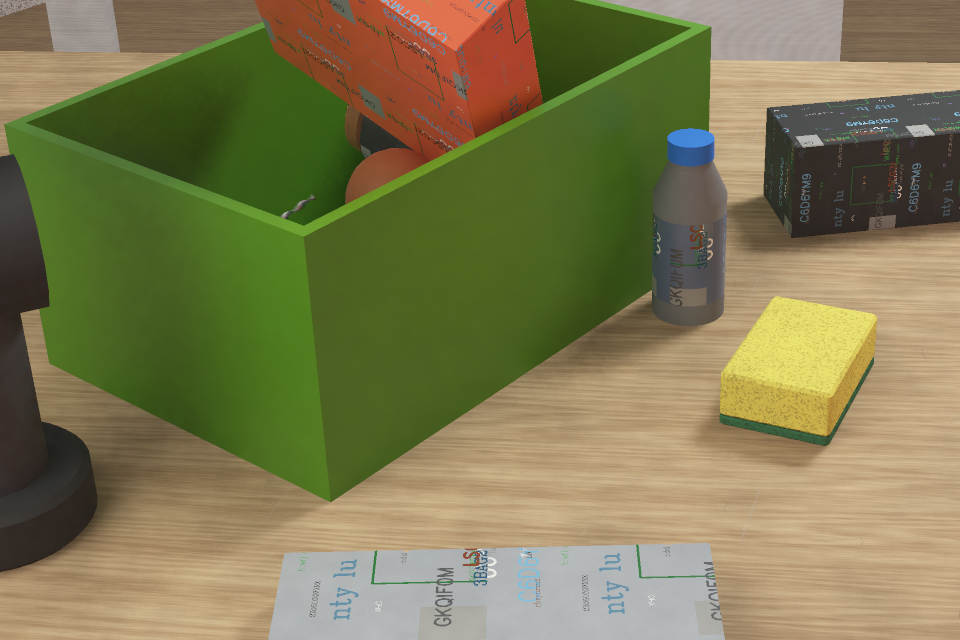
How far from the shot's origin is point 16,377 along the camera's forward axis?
0.944 meters

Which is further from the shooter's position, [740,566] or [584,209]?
[584,209]

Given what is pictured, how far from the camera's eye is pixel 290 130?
4.110 feet

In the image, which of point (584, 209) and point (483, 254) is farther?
point (584, 209)

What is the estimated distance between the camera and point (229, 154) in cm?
121.3

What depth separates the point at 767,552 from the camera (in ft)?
3.109

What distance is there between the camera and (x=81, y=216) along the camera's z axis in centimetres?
105.7

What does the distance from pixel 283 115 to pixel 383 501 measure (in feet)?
1.162

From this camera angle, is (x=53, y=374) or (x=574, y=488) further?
(x=53, y=374)

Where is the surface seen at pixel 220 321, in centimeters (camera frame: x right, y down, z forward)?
(-14.8, 0.1, 100.5)

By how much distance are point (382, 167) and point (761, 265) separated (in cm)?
29.5

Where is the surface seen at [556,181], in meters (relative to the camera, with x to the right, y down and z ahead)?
(0.047, -0.085, 1.084)

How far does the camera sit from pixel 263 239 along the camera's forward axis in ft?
3.104

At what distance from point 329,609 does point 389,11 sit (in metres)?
0.335

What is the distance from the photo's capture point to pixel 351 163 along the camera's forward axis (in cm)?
131.3

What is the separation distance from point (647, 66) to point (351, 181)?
203 millimetres

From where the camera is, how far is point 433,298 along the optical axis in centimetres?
102.3
